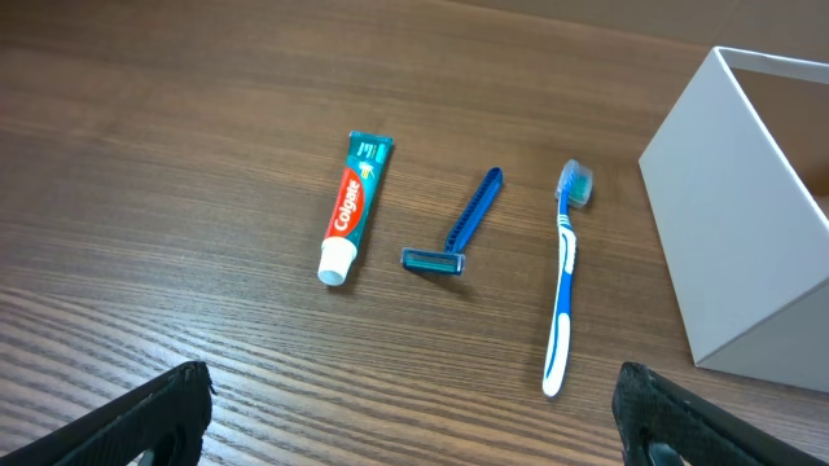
Ignoring left-right and up-down, how far ahead of the fingers along the gripper's axis is the blue razor at (444,263) in m? Just the number.
=> 0.153
In the direction the gripper is pointing, how far off is the toothpaste tube at (369,148) in m? Just the number.
=> 0.246
I want to know the distance between the gripper fingertips and the blue toothbrush at (574,188). Report lengths in m. Just the number.
=> 0.258
Compared with the jaws, is the toothpaste tube at (369,148) on the left or the right?
=> left
How far should you strafe to line up with the blue razor at (444,263) in m?
=> right 0.018
